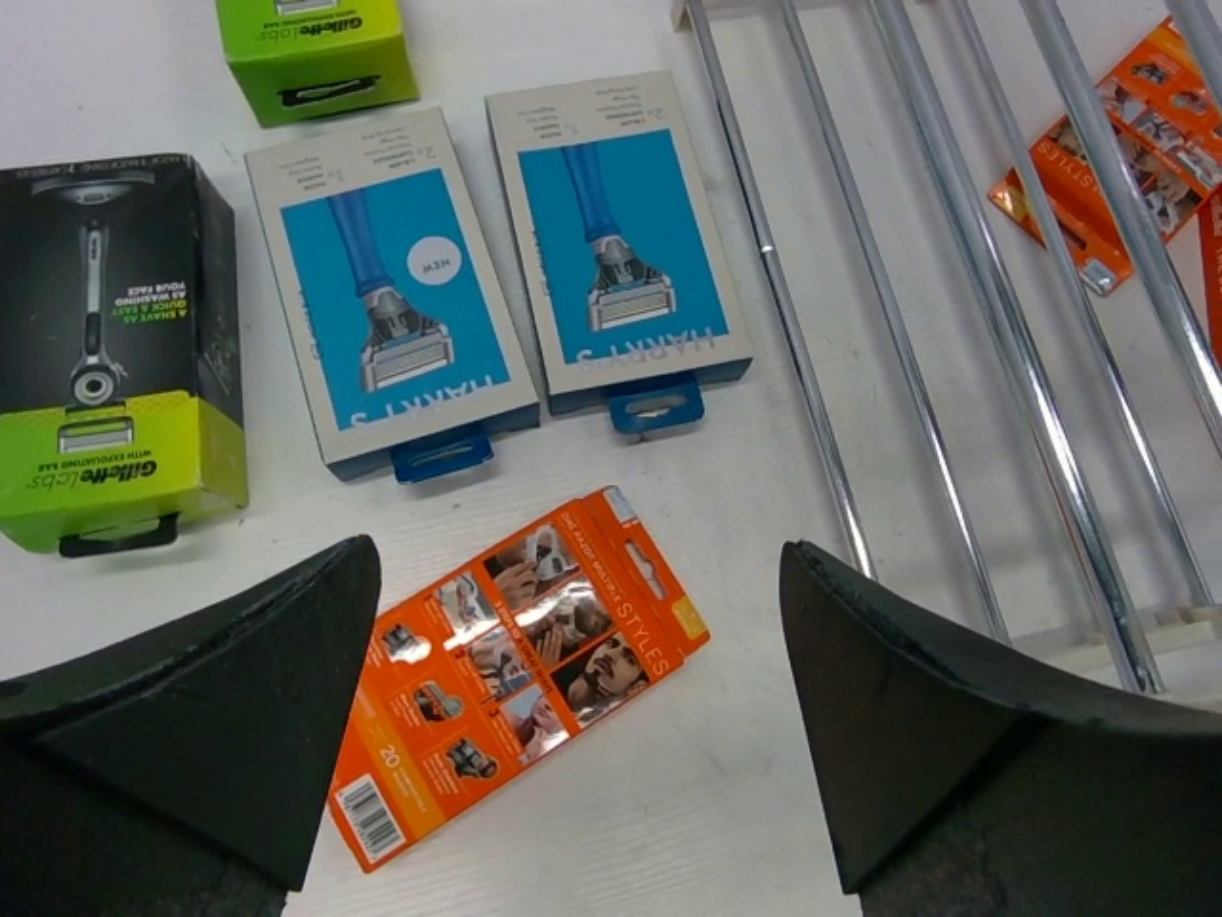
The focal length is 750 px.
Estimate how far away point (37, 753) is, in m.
0.061
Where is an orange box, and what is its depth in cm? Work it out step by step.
Position in the image: (503, 660)
Edge pixels: (431, 587), (541, 755)
Size in the image = √((541 - 431)² + (755 - 587)²) = 201 px
Actual size ≈ 9.5 cm
Depth = focal length · actual size / size in the image = 750 · 9.5 / 201 = 35.4 cm
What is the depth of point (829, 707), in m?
0.117
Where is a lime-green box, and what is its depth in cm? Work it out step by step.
Position in the image: (308, 58)
Edge pixels: (230, 66), (403, 34)
Size in the image = √((403 - 230)² + (66 - 34)²) = 176 px
Actual size ≈ 9.5 cm
Depth = focal length · actual size / size in the image = 750 · 9.5 / 176 = 40.5 cm
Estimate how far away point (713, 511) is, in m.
0.410
